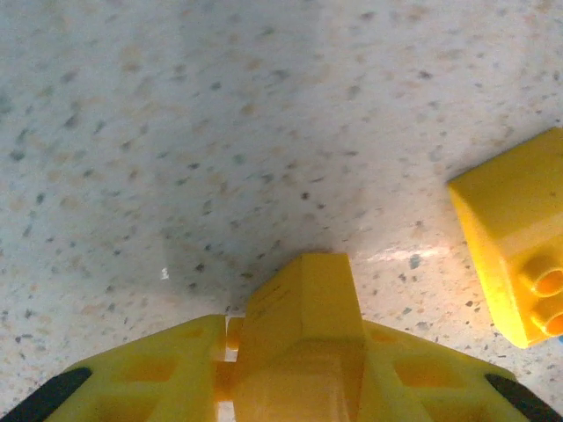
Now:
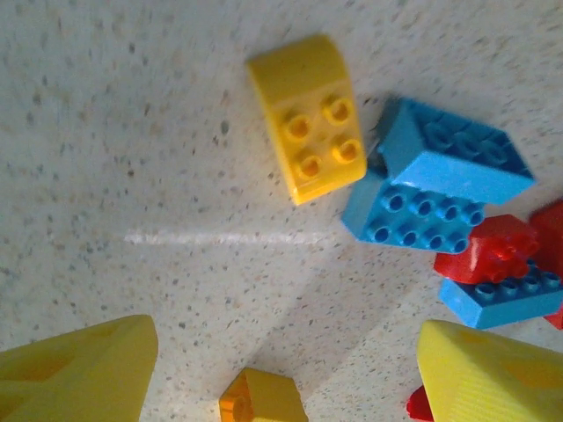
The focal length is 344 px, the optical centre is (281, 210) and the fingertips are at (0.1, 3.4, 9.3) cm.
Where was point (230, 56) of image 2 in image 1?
[428, 180]
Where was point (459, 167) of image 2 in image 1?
out of view
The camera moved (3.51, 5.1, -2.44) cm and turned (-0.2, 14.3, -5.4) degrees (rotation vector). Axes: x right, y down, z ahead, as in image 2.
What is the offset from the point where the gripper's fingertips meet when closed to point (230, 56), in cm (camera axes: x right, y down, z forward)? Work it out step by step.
Match in image 1: (428, 180)
Lens distortion: small
Corrected for the turn = (428, 180) rotated by (0.2, -14.3, 5.4) degrees = (337, 190)
Parallax in y = 190 - 56 = 134 px
Pixels from centre = 190 - 210 = -20 px
Depth = (focal length * move down - pixels from centre * move ahead) / parallax = (344 * 5.1 - (-20) * (-2.44)) / 134 = (1754.4 - 48.8) / 134 = 1705.6 / 134 = 12.7 cm
Right of the camera = (x - centre x) * depth / focal length = (230 - 281) * 12.7 / 344 = -1.9 cm
Down from the camera = (y - centre y) * depth / focal length = (56 - 210) * 12.7 / 344 = -5.7 cm
Offset = (right, down, depth) - fingertips = (-1.9, -5.7, 12.7) - (0.1, 3.4, 9.3) = (-2.0, -9.1, 3.4) cm
Between the fingers? no
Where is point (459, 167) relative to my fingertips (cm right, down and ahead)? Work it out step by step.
Match in image 1: out of view, so can't triangulate
Depth ~ 13.3 cm
Right of the camera = (x - centre x) * depth / focal length = (459 - 281) * 13.3 / 344 = 6.9 cm
Down from the camera = (y - centre y) * depth / focal length = (167 - 210) * 13.3 / 344 = -1.7 cm
Offset = (right, down, depth) - fingertips = (6.9, -1.7, 13.3) - (0.1, 3.4, 9.3) = (6.8, -5.1, 4.0) cm
Between the fingers? no
